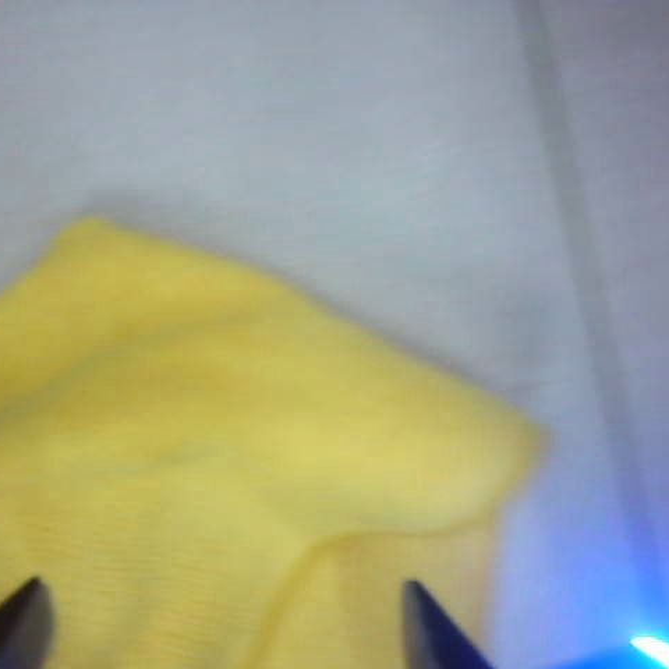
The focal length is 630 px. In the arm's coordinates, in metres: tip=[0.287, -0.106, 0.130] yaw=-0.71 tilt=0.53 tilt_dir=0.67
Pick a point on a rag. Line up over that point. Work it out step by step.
Rag: pixel (216, 432)
Where the gripper would land: (217, 462)
Gap right in the image ~ 0.000 m
Gap up in the image ~ 0.009 m
Image right, in the arm's axes = (cos(yaw), sin(yaw)) = (cos(-0.71), sin(-0.71)) = (0.758, -0.652)
Image up, in the arm's axes = (-sin(yaw), cos(yaw)) = (0.652, 0.758)
Move = gap right * image right + gap up * image up = 0.000 * (0.758, -0.652) + 0.009 * (0.652, 0.758) = (0.006, 0.007) m
Goal = tip + move = (0.287, -0.106) + (0.006, 0.007) = (0.293, -0.099) m
Length of the move = sqrt(0.006**2 + 0.007**2) = 0.009 m
Already lined up (within 0.02 m)? 0.009 < 0.02, so yes
